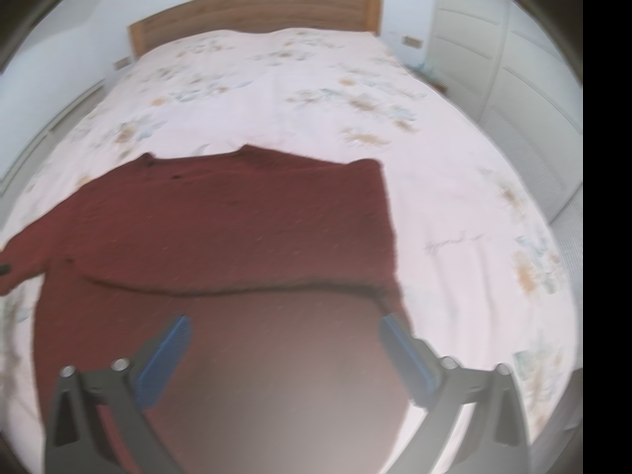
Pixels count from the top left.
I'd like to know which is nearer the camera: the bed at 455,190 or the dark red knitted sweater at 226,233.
the dark red knitted sweater

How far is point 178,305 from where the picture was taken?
183 mm

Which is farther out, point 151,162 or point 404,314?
point 151,162

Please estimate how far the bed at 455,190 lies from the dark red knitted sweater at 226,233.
334 mm

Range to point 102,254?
199 mm

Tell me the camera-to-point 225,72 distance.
586 mm

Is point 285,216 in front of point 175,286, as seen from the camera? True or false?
false

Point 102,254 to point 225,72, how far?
734 mm

